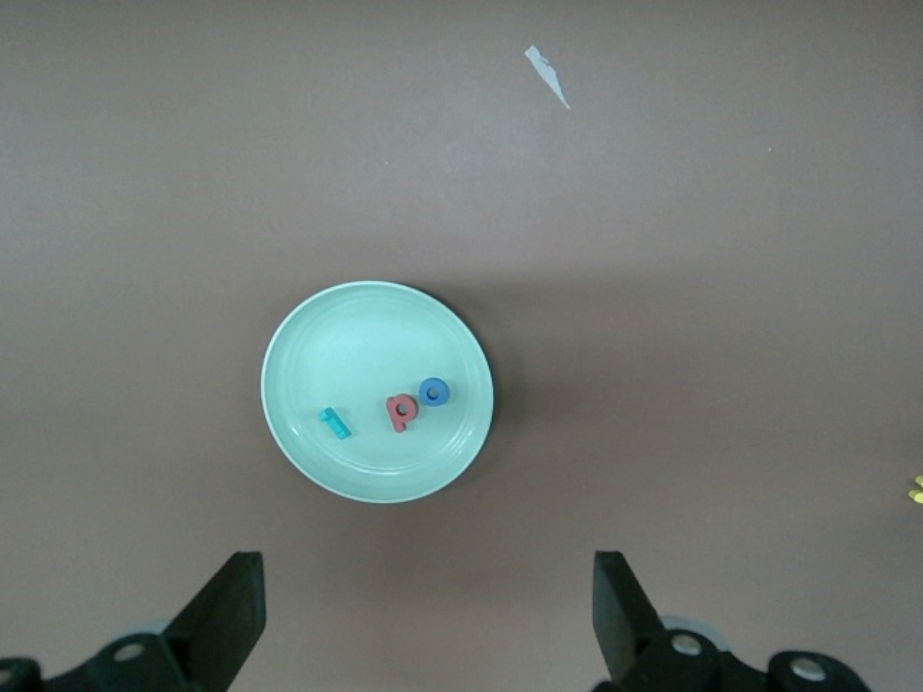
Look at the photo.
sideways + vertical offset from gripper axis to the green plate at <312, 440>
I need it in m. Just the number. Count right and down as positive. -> [-0.129, 0.047]
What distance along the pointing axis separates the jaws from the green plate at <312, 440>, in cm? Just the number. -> 33.6
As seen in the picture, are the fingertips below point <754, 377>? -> yes
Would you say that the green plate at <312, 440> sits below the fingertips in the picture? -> no
